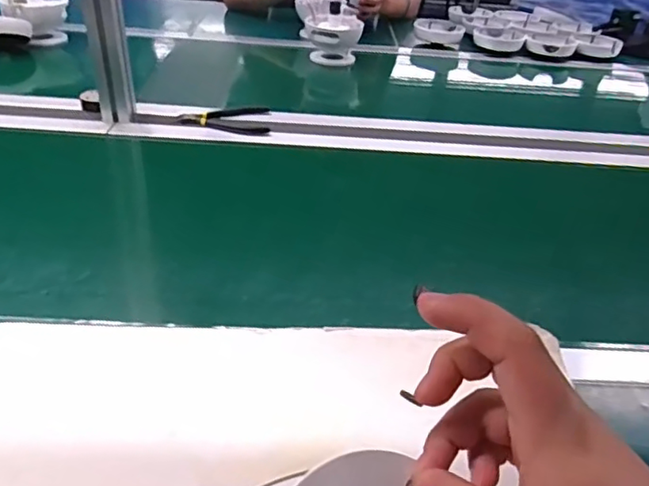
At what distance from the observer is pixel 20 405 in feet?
1.424

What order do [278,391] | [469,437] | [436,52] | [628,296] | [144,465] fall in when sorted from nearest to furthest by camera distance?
[469,437] → [144,465] → [278,391] → [628,296] → [436,52]

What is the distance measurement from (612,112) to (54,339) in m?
1.285

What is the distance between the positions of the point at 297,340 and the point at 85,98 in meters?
0.615

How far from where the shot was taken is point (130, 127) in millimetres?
885

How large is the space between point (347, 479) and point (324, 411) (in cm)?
20.2

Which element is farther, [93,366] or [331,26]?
[331,26]

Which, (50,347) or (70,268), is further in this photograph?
(70,268)

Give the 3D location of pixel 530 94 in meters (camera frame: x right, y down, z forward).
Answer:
(0.508, -0.366, 1.410)

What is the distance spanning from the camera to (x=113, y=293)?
0.558 metres

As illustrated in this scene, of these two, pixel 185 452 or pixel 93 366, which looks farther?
pixel 93 366

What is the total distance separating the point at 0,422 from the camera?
419 mm

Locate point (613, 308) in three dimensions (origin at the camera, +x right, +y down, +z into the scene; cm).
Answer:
(32.2, 7.3, 63.3)

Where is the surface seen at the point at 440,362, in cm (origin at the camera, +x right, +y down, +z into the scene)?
(4.4, 4.6, 22.0)

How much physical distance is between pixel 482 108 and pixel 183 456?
1315 millimetres

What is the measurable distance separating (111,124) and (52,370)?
50.2 centimetres

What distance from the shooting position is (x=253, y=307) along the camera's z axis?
0.546 metres

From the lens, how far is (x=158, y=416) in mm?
429

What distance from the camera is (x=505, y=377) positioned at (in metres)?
0.188

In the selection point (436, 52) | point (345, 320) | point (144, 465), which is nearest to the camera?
point (144, 465)

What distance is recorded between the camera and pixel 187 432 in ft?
1.369

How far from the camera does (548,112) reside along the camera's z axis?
1419 millimetres

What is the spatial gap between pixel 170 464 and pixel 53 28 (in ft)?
3.577
